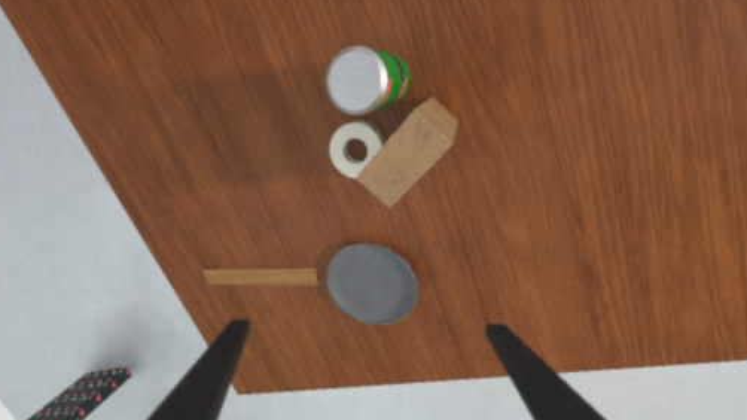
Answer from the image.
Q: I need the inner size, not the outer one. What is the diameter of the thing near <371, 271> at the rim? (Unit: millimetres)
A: 133 mm
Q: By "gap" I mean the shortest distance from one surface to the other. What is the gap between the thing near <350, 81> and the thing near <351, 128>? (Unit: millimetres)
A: 27 mm
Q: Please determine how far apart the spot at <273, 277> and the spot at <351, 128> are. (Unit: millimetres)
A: 282 mm
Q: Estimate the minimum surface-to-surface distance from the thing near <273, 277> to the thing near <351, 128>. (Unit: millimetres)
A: 165 mm
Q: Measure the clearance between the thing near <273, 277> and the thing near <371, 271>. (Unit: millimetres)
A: 19 mm
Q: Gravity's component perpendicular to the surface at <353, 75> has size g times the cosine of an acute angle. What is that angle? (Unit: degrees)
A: 0°
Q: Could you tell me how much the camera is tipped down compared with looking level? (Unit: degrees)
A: 66°
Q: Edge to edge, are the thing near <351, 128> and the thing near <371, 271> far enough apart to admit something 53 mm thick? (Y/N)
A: Y
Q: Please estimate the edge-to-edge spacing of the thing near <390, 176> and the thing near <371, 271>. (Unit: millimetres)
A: 114 mm
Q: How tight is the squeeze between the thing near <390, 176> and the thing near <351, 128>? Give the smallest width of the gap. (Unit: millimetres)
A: 6 mm
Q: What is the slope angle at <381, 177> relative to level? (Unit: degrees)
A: 0°
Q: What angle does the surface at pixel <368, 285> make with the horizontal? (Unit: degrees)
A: 0°
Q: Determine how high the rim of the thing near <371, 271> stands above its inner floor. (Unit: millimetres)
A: 9 mm
